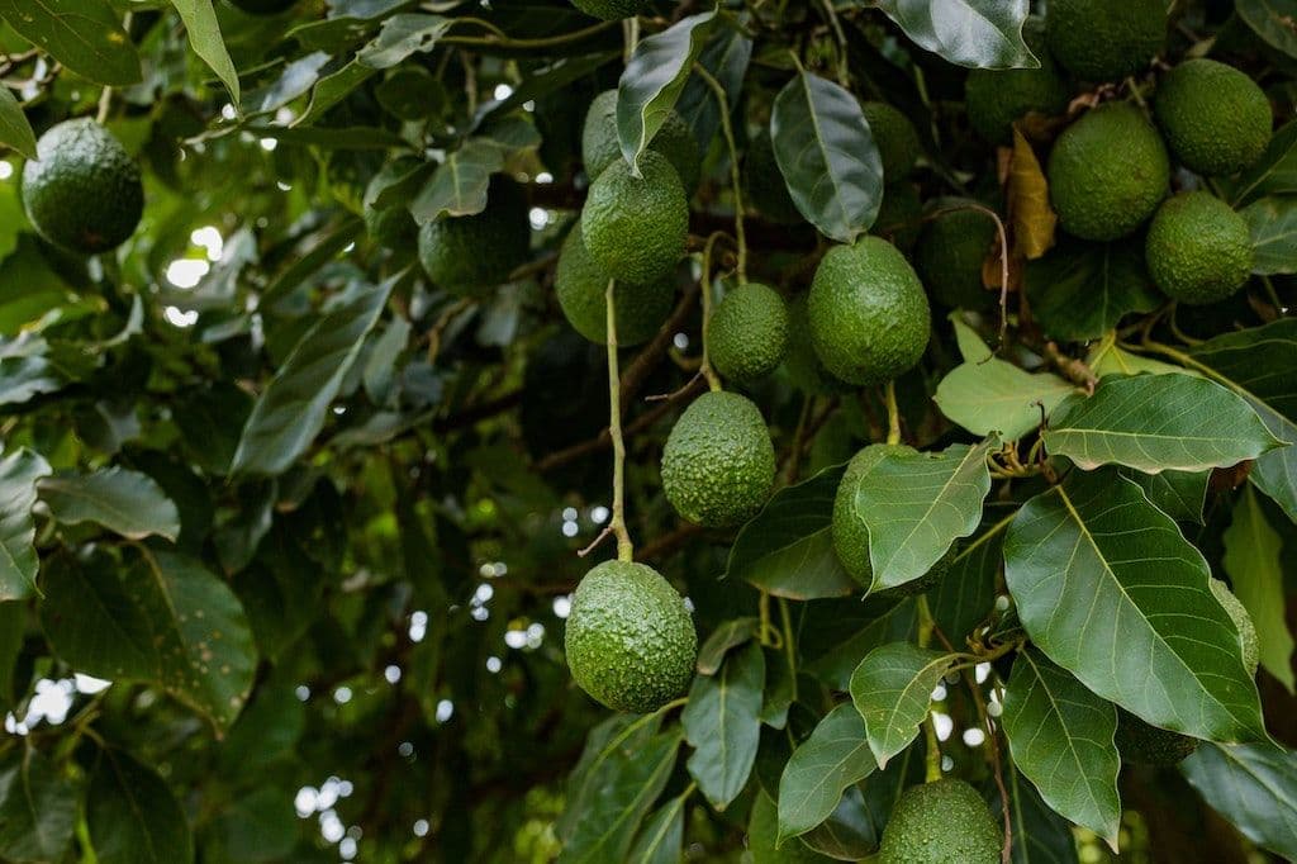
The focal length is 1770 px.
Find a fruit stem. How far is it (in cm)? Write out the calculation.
Pixel: (617, 442)
Edge pixels: (609, 279), (623, 559)
Apparent size = √((623 - 609)² + (559 - 279)²) = 280 px
True size ≈ 17.5 cm
Distance = focal length · true size / apparent size = 1770 · 17.5 / 280 = 110.6 cm
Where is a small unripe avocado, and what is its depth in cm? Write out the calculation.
Pixel: (868, 313)
Edge pixels: (860, 237), (875, 383)
Apparent size = √((875 - 860)² + (383 - 237)²) = 147 px
True size ≈ 9.2 cm
Distance = focal length · true size / apparent size = 1770 · 9.2 / 147 = 110.8 cm
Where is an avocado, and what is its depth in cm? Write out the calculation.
Pixel: (630, 637)
Edge pixels: (606, 560), (651, 710)
Apparent size = √((651 - 606)² + (710 - 560)²) = 157 px
True size ≈ 9.1 cm
Distance = focal length · true size / apparent size = 1770 · 9.1 / 157 = 102.6 cm
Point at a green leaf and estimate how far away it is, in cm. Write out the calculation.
Pixel: (1129, 608)
Edge pixels: (1032, 499), (1245, 739)
Apparent size = √((1245 - 1032)² + (739 - 499)²) = 321 px
True size ≈ 18.3 cm
Distance = focal length · true size / apparent size = 1770 · 18.3 / 321 = 100.9 cm
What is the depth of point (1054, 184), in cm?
126.1
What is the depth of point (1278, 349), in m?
1.176
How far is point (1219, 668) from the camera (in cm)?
97.8
